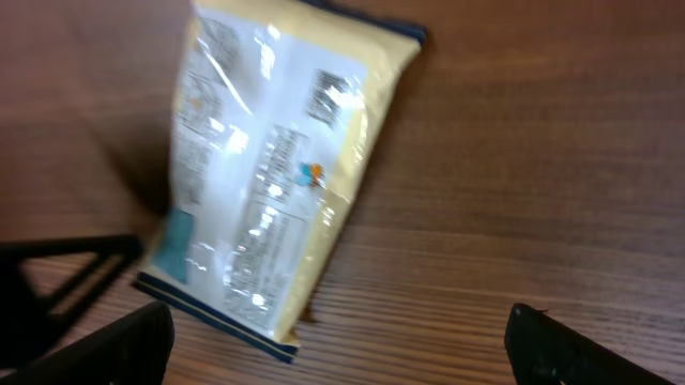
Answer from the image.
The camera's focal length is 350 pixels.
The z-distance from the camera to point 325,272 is 23.9 centimetres.
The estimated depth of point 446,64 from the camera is 18.1 centimetres.
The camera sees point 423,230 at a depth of 20.9 centimetres.
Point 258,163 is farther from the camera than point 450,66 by 2.9 centimetres.
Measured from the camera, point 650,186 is 16.5 centimetres away.
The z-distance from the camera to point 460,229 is 20.1 centimetres.
